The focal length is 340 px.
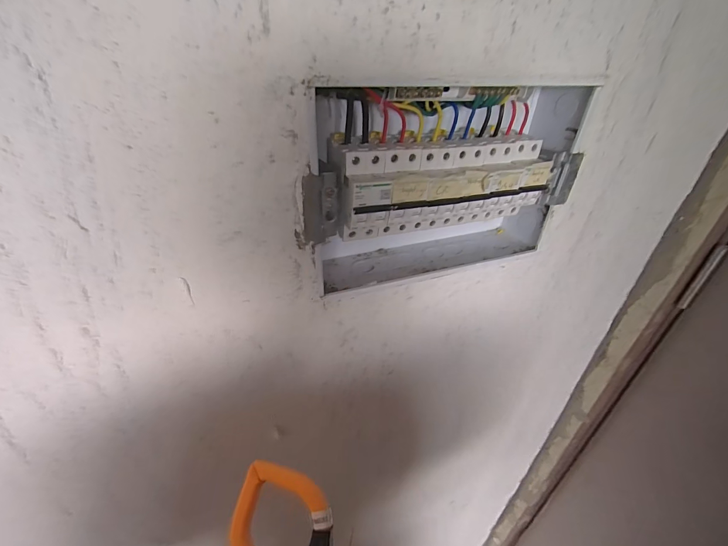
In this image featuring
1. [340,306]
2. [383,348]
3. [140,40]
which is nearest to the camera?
[140,40]

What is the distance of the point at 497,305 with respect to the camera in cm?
45.5

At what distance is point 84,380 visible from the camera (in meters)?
0.278

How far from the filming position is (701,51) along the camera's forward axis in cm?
35.4

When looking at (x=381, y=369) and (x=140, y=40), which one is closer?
(x=140, y=40)

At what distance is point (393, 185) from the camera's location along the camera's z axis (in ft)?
0.963

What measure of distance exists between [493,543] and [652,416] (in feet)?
2.475

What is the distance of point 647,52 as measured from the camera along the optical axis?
326 millimetres

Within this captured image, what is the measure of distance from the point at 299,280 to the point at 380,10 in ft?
0.691

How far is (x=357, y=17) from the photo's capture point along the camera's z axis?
22.1cm

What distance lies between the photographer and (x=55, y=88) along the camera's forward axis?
18.4cm

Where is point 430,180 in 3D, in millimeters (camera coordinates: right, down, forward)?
(59, -82, 305)

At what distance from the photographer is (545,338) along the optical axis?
0.563 meters

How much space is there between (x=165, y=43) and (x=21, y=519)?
0.454 m

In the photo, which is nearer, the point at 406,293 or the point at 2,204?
the point at 2,204

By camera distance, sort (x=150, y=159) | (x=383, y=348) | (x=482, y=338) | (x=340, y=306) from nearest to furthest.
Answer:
(x=150, y=159) → (x=340, y=306) → (x=383, y=348) → (x=482, y=338)

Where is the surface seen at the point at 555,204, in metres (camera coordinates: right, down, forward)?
(0.217, -0.078, 0.390)

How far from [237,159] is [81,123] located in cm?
8.6

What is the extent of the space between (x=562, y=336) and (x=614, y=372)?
0.161 metres

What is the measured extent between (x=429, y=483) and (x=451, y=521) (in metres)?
0.279

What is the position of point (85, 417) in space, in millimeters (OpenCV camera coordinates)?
(-241, 126, 298)

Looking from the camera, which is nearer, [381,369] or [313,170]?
[313,170]

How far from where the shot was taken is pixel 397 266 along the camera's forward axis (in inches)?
15.59
